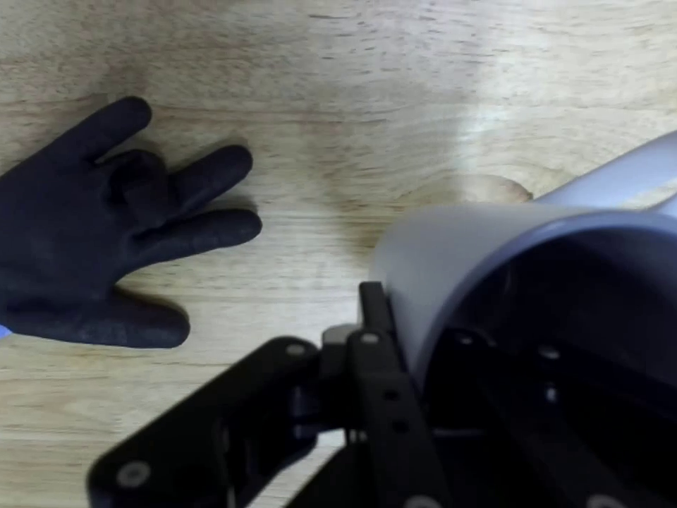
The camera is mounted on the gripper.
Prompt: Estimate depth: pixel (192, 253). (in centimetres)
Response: Depth: 26.6 centimetres.

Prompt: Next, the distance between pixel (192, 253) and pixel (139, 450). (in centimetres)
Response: They're about 18.7 centimetres apart.

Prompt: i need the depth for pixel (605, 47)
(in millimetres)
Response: It's about 274 millimetres away.

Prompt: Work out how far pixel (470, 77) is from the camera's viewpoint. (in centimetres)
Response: Roughly 27.0 centimetres.

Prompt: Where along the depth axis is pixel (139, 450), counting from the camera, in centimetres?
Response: The depth is 8.7 centimetres.

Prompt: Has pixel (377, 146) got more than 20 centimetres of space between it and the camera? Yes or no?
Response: yes

